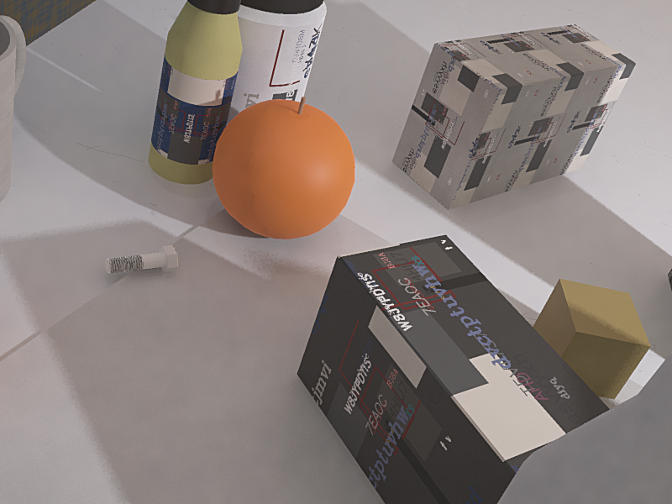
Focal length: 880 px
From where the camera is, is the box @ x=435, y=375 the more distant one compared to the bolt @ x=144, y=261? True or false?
False
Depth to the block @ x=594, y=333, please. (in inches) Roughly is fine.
18 inches
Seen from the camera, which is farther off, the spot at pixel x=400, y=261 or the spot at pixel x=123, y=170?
The spot at pixel x=123, y=170
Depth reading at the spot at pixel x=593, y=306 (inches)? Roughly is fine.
19 inches
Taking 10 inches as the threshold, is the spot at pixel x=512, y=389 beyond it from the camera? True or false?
True
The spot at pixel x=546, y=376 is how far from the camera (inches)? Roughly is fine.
14 inches
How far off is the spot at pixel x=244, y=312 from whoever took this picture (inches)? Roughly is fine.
18 inches
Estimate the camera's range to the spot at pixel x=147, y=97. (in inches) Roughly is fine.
24 inches
